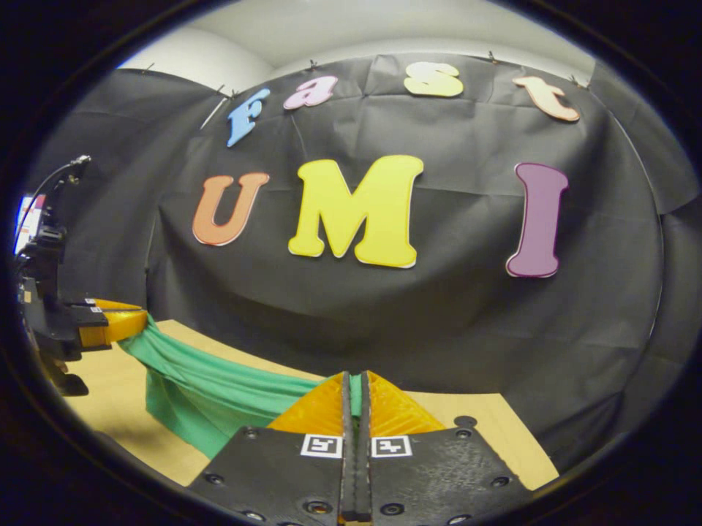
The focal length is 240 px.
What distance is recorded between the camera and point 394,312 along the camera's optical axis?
517mm

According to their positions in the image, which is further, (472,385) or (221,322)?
(221,322)

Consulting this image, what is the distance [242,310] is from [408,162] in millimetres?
656

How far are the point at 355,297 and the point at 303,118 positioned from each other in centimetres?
69.5

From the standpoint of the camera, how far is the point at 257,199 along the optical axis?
66.4 centimetres

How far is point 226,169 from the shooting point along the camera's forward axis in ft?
2.392

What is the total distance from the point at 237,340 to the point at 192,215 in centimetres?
54.4

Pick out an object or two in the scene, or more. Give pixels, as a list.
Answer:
- tabletop (109, 394)
- shirt (210, 398)

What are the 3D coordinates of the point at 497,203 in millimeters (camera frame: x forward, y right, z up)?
(427, 322, 153)

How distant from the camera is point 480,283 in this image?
450 mm

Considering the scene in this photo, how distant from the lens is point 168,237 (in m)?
0.732

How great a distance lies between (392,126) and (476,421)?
0.862 metres

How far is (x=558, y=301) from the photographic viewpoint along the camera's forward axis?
0.375 m

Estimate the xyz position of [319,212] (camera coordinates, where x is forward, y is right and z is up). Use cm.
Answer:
(59.1, -8.3, 14.8)

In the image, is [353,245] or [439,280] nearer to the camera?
[439,280]

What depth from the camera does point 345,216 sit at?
0.562 meters

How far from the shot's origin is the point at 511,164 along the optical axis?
42.1 cm
